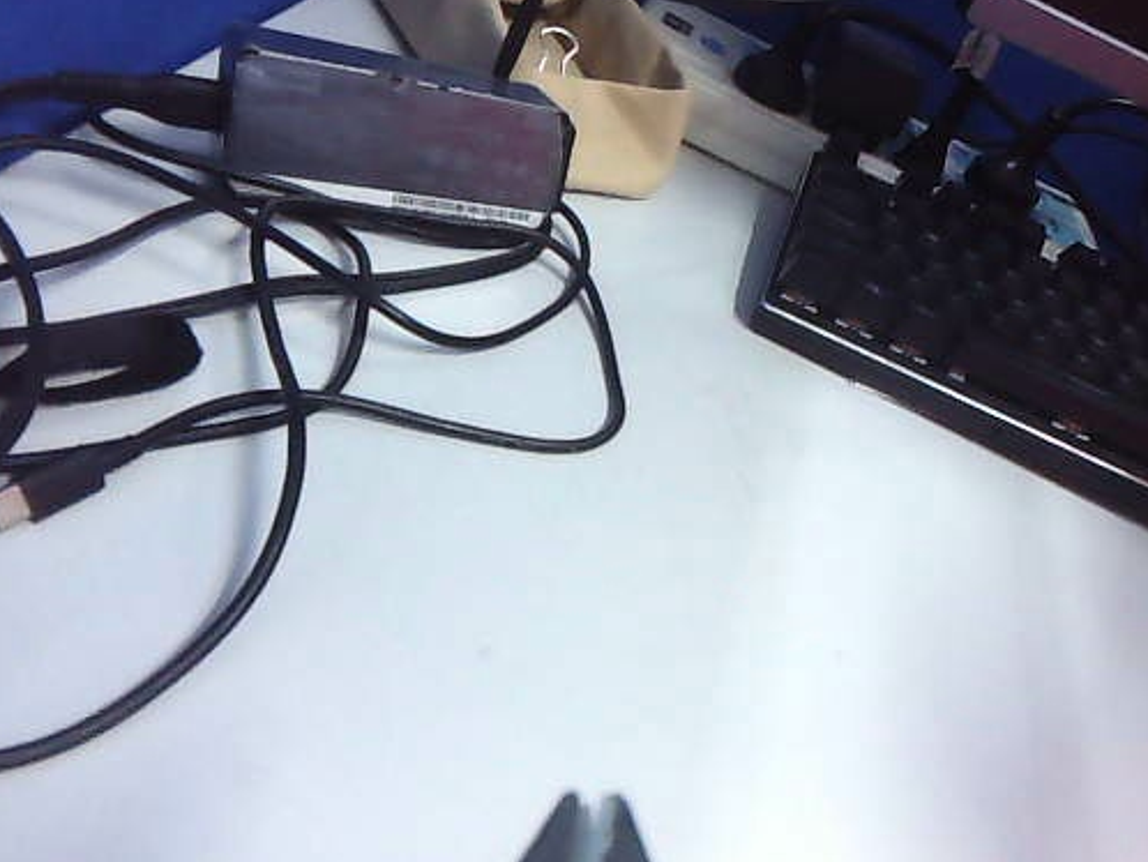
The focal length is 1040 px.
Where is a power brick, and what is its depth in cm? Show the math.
Location: (388, 137)
Endpoints: (226, 99), (565, 167)
Apparent size = √((565 - 226)² + (167 - 99)²) = 346 px
Physical size ≈ 10.9 cm
Depth = focal length · physical size / apparent size = 1040 · 10.9 / 346 = 32.8 cm
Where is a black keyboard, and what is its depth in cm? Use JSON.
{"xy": [1091, 358], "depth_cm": 43.6}
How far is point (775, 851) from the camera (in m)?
0.244
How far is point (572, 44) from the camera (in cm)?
50.5
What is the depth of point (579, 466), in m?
0.314
